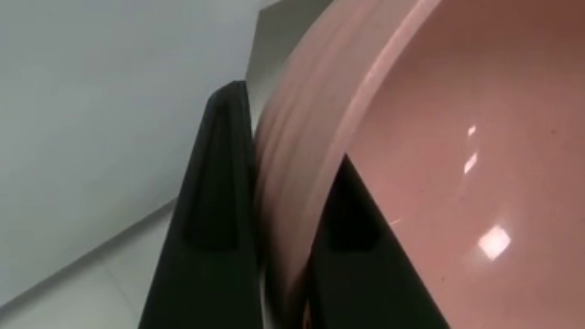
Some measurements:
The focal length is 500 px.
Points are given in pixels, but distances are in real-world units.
Input: So how far is the point at 55,153 from the point at 402,160?
Output: 36.4 cm
Input: I need to know: is the bowl at pixel 503,157 over 40 cm from the camera? Yes or no?
Output: No
Input: Which lies at the greater depth: the point at 58,230 or the point at 55,153?
Output: The point at 58,230
Input: What's the depth to the point at 104,124?
Output: 44.8 cm
Input: Where along the depth axis is the point at 166,163, counting from the camera?
Output: 59.4 cm
Input: Checking: how far is the point at 442,28 from my camera right now?
Output: 13.7 cm
Input: How far is the point at 555,241 from me, looking through this camera?
Output: 17.0 cm
Input: Along the viewing direction, how far away is the point at 402,160?
Output: 15.5 cm
